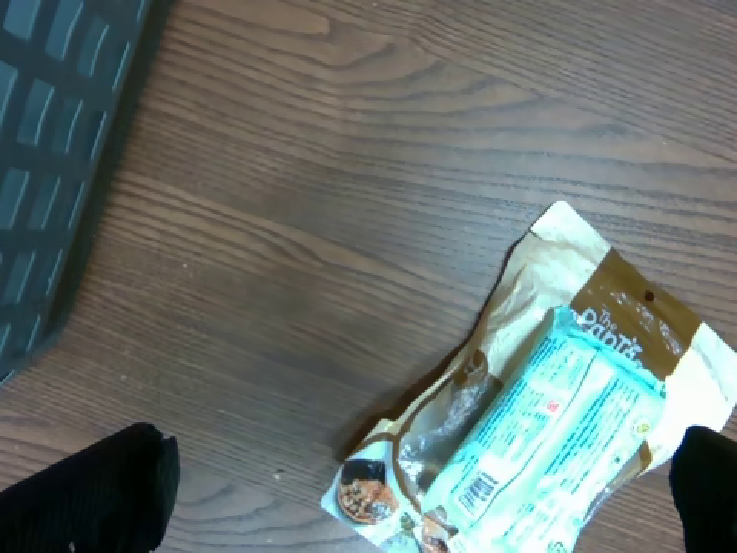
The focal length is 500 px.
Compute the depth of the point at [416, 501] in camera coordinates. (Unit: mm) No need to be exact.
266 millimetres
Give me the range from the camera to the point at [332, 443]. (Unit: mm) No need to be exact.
307 millimetres
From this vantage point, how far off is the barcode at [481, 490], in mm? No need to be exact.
251 millimetres
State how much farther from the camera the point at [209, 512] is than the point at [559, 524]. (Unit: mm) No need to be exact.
75 millimetres
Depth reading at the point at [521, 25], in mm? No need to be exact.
285 millimetres
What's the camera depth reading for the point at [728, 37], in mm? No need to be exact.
278 millimetres
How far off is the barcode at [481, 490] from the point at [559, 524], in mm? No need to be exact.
41 millimetres
